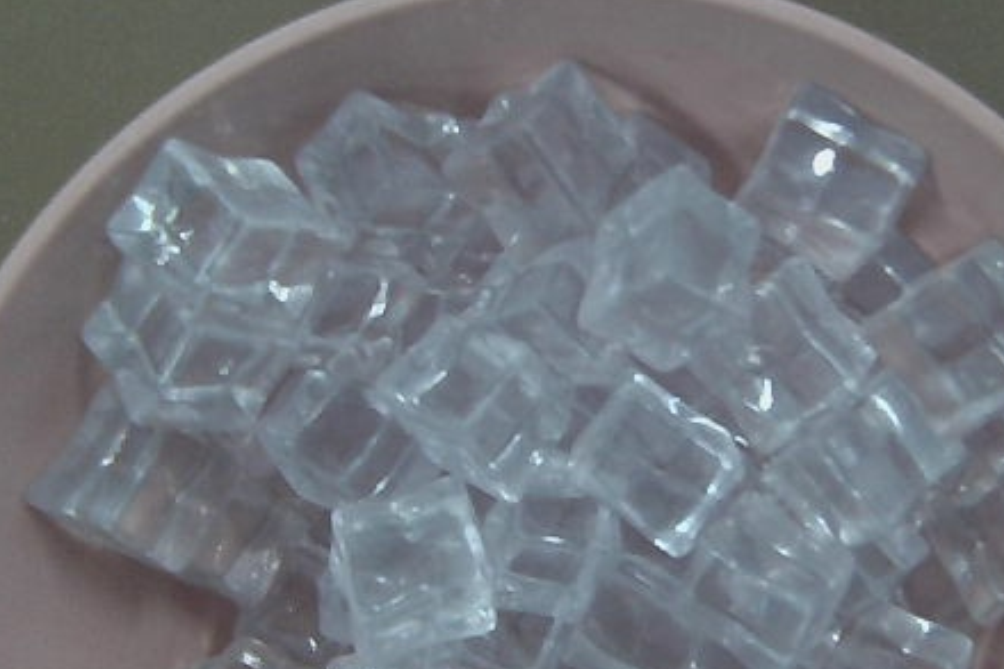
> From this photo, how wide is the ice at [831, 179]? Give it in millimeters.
24
